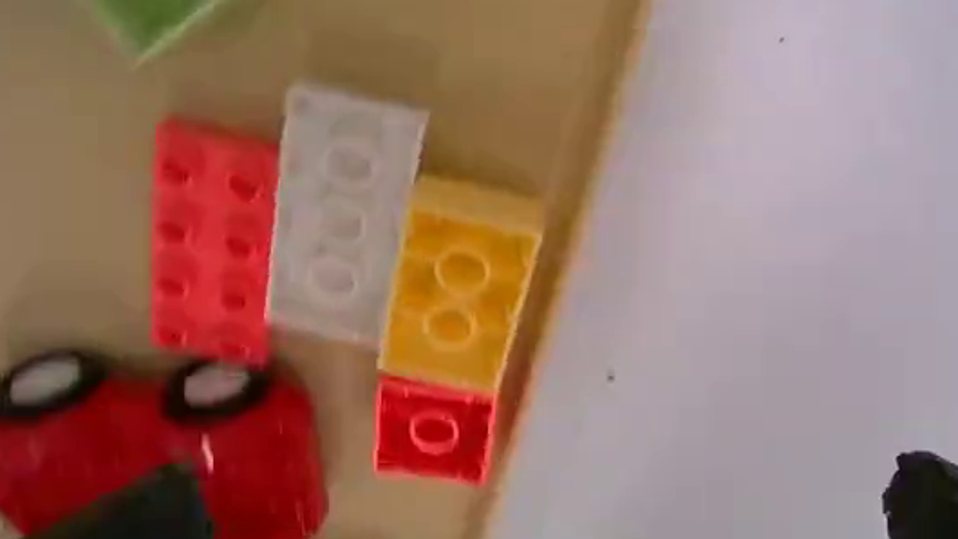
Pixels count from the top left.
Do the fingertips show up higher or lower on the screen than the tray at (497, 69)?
lower
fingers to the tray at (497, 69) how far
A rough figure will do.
roughly 0.10 meters
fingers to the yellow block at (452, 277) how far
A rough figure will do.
roughly 0.07 meters
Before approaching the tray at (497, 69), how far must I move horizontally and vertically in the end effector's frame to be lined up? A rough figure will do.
left: 0.01 meters, up: 0.04 meters
